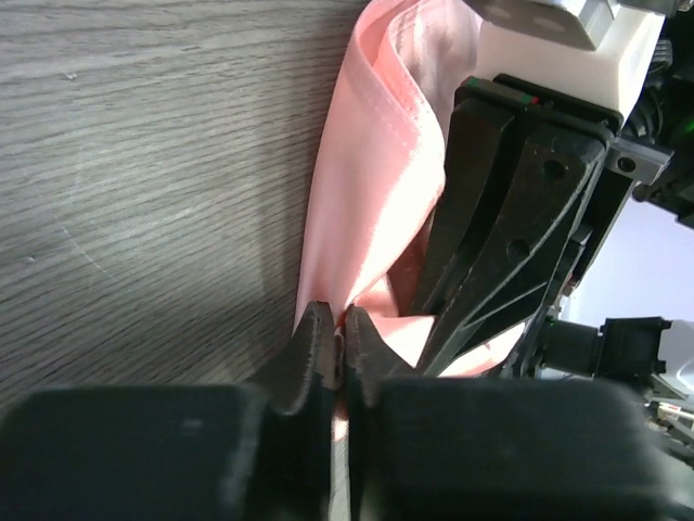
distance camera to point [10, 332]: 85 mm.
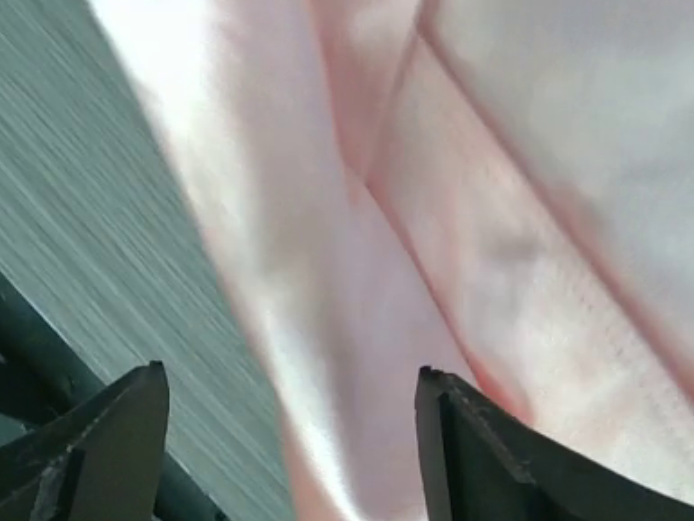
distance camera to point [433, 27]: 164 mm.
